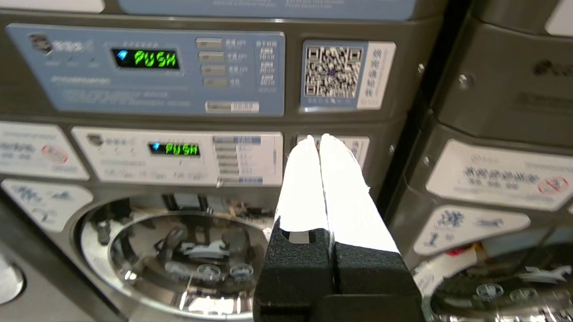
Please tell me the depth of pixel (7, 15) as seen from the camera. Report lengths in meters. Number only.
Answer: 0.308
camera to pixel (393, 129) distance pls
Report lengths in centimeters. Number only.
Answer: 42.9
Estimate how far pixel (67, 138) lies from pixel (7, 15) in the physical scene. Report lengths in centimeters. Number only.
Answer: 16.2
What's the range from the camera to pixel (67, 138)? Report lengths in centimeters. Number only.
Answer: 42.4
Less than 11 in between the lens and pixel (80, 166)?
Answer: No.
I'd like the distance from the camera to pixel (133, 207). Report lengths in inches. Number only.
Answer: 21.9
